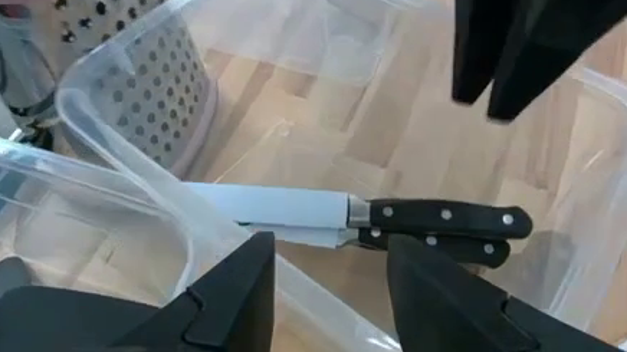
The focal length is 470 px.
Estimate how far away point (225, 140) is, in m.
0.41
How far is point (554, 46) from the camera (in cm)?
18.2
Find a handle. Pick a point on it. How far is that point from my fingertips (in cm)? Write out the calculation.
Where the fingertips would meet: pixel (331, 262), depth: about 11.0 cm
Handle: pixel (439, 217), depth: about 30.4 cm
Forward = object depth - fingertip depth = 30.4 - 11.0 = 19.4 cm
Right of the fingertips: about 8.9 cm
Down from the fingertips: about 0.5 cm
Total distance = sqrt(forward^2 + right^2 + down^2) = sqrt(19.4^2 + 8.9^2 + 0.5^2) = 21.3 cm
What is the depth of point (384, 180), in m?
0.38
